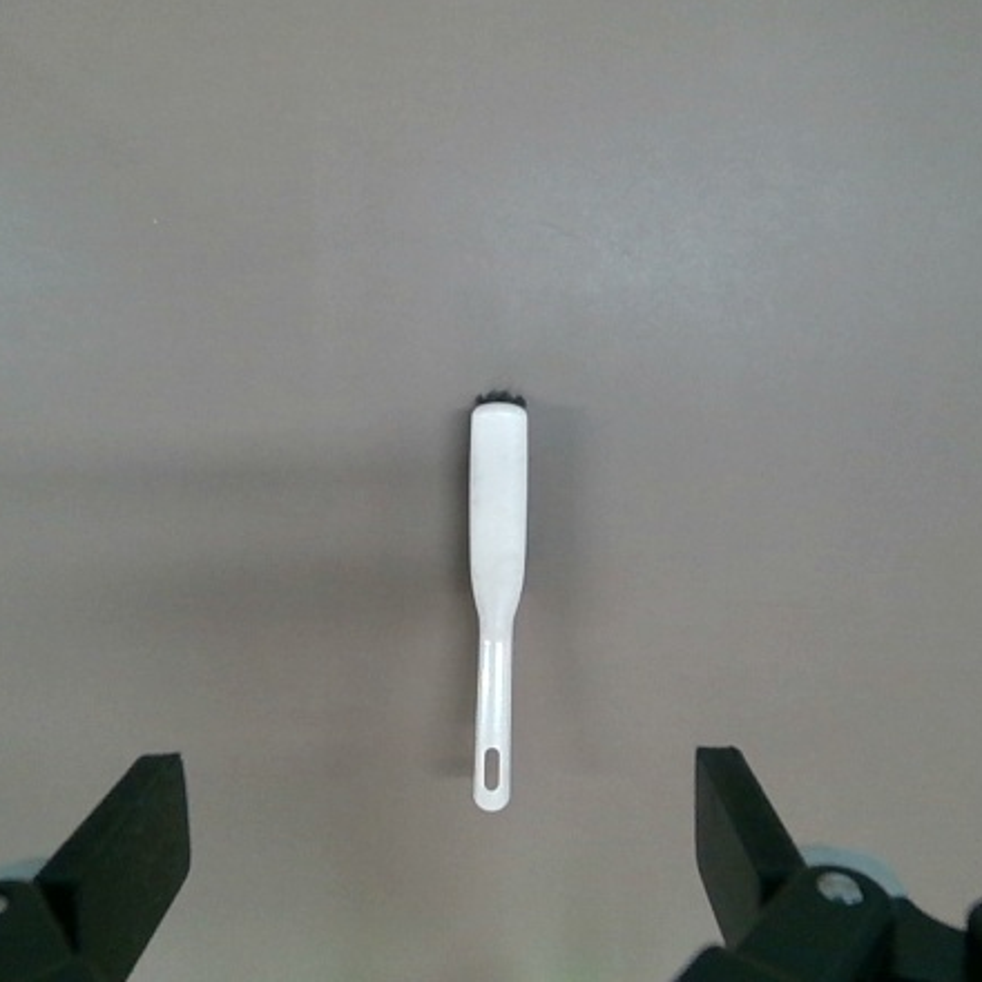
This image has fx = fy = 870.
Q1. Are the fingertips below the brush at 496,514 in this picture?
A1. yes

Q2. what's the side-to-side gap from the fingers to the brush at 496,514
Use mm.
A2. 13 mm to the right

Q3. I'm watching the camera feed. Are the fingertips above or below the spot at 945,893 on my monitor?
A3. above

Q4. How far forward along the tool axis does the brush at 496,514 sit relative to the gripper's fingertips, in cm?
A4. 43.5 cm

